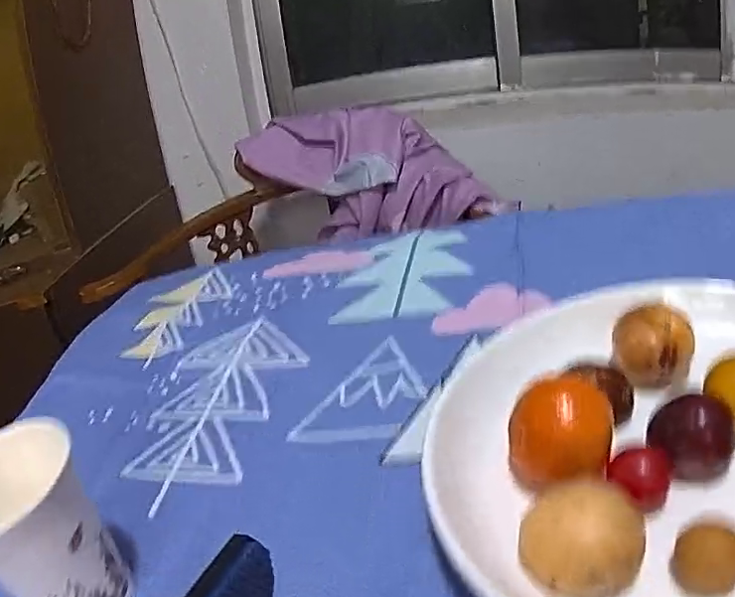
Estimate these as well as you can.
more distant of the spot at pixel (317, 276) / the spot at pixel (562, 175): spot at pixel (562, 175)
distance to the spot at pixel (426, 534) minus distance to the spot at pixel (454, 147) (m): -1.1
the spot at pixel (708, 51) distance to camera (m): 1.2
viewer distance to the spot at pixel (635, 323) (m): 0.3
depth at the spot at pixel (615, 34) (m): 1.2
